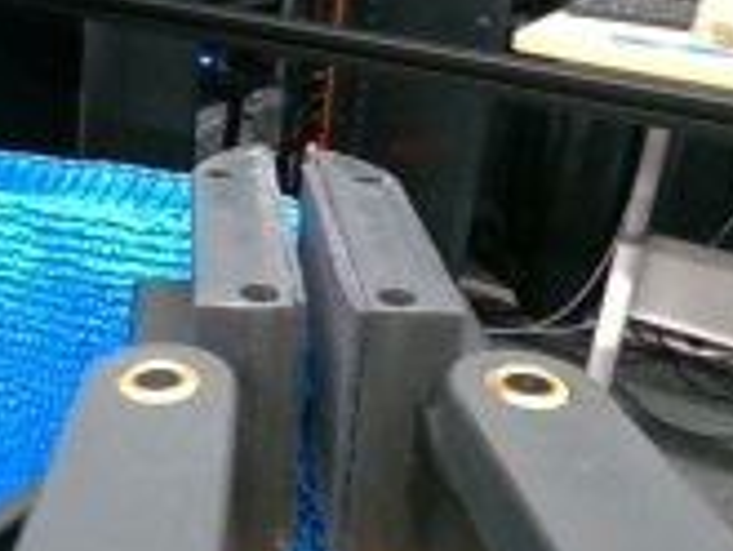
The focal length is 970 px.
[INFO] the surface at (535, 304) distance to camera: 2068 millimeters.
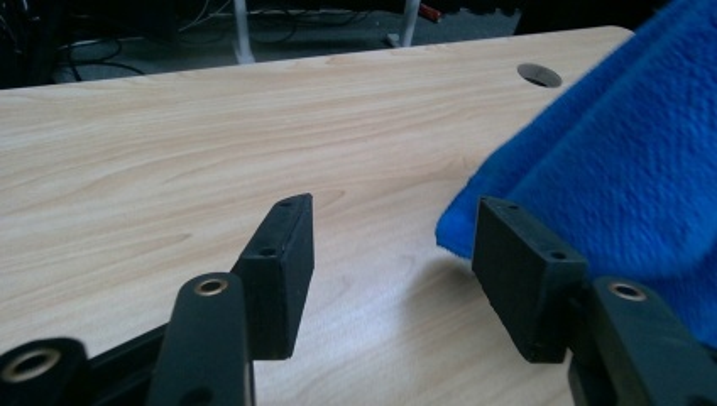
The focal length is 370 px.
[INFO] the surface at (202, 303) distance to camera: 63 millimeters.
